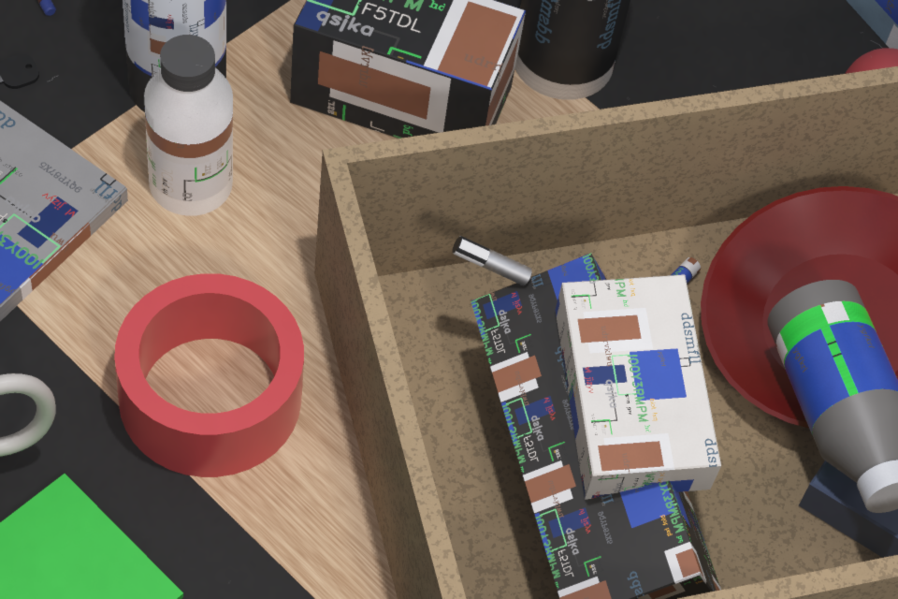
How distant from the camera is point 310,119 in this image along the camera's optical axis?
1250 millimetres

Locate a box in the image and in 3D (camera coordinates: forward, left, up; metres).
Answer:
(636,385), at (1.030, -0.095, -0.043)

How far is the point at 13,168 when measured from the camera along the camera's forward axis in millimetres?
1193

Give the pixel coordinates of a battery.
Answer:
(492, 260)

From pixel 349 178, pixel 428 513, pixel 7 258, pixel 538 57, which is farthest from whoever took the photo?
pixel 538 57

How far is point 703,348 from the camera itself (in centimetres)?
118.2

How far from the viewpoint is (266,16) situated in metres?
1.291

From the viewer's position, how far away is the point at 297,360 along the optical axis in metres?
1.100

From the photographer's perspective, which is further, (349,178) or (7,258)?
(7,258)

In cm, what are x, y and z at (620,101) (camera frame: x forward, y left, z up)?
(128.0, -10.8, 12.4)

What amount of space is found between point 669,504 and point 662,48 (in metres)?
0.393

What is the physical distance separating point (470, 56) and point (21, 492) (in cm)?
35.9

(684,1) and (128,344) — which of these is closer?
(128,344)

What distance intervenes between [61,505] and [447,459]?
0.693ft

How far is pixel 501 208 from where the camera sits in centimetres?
116.0

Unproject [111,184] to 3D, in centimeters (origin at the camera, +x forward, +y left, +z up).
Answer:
(119.3, 19.8, 6.7)

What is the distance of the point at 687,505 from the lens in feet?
3.504

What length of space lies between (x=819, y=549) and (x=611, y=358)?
18.1cm

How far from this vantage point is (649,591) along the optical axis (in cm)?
100.1
